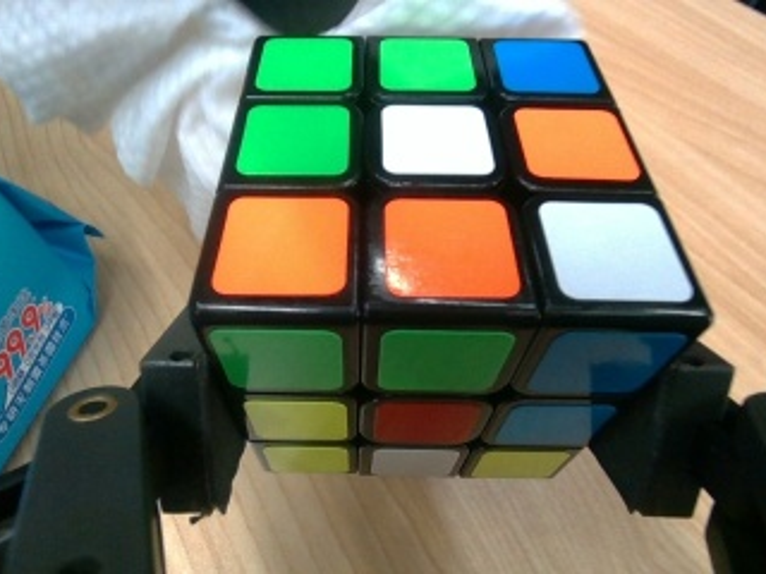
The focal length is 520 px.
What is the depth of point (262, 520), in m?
0.139
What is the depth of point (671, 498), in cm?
7.4
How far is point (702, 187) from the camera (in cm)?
22.2
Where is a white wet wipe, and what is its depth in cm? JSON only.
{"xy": [137, 72], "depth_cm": 11.4}
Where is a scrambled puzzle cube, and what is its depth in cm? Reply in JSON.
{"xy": [441, 226], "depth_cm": 5.6}
